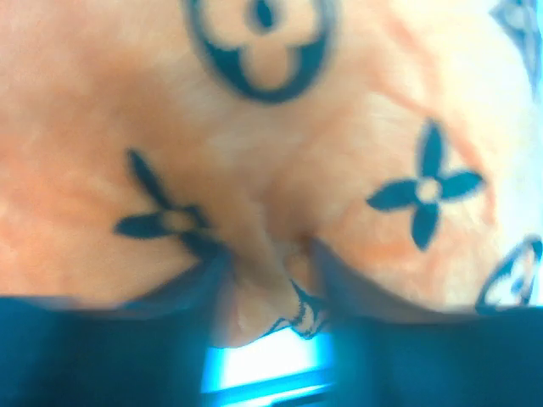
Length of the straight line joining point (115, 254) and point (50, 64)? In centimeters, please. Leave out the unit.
6.6

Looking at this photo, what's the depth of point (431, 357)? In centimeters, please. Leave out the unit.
4.8

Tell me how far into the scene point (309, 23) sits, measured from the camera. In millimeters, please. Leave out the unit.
110

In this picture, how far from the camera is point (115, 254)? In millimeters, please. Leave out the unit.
120

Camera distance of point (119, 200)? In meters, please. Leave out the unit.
0.115

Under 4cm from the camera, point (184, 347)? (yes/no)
No

